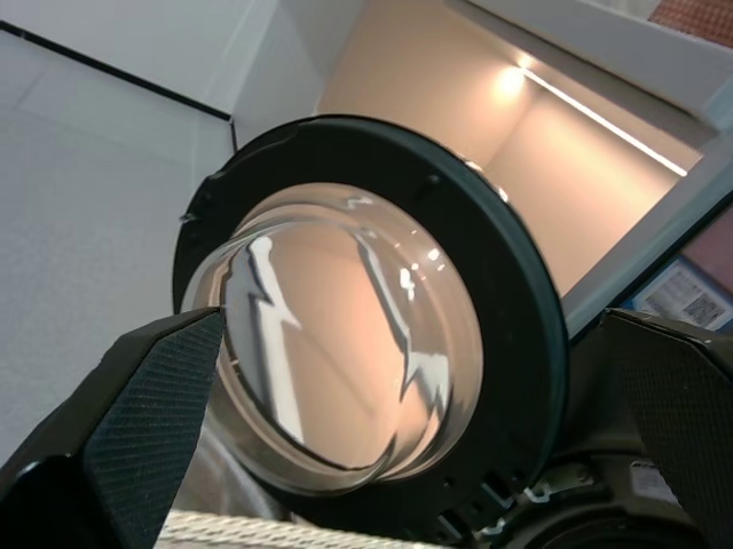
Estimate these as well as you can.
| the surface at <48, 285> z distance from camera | 77.3cm |
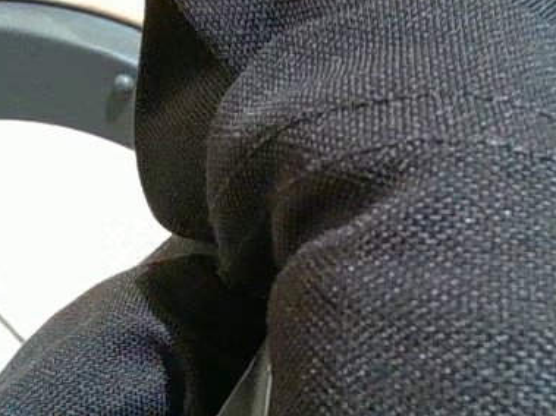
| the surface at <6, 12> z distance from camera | 29.6cm |
